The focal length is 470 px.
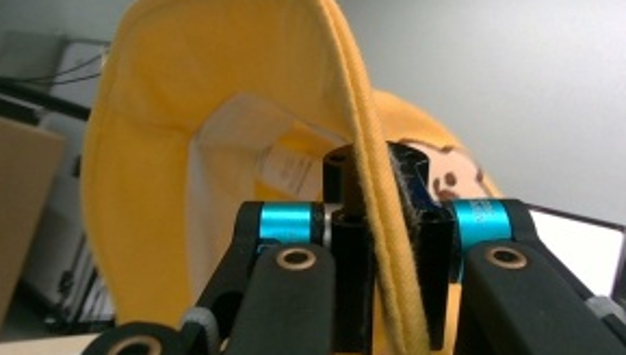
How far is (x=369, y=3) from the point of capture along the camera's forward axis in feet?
12.222

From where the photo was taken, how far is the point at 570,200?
8.628 feet

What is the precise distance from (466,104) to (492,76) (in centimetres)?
24.0

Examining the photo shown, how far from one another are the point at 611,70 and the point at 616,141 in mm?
424

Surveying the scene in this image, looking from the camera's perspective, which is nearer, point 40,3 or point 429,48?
point 40,3

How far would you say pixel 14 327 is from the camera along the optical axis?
1.822 m

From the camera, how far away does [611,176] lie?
8.315 ft

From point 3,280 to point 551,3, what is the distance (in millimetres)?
3226

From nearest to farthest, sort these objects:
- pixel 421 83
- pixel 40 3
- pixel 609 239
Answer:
pixel 609 239 < pixel 40 3 < pixel 421 83

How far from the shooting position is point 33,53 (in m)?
2.455

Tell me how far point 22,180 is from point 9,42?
41.93 inches

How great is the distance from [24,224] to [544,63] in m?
2.867

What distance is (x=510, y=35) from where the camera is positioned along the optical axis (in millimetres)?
3002

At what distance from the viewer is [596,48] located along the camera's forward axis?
2.688 m

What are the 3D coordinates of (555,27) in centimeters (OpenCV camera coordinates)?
(150.1, -93.1, 284.2)

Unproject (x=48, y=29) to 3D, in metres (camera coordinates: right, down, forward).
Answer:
(-1.414, -0.796, 2.512)

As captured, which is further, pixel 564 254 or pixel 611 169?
pixel 611 169

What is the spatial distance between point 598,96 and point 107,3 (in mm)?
2837

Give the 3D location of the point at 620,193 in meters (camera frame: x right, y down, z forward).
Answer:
(1.662, 0.087, 2.493)

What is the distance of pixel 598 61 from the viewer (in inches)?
105.18

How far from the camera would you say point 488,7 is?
122.74 inches

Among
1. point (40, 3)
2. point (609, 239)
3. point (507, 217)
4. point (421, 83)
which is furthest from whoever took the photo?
point (421, 83)

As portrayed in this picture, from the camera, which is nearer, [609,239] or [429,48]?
[609,239]
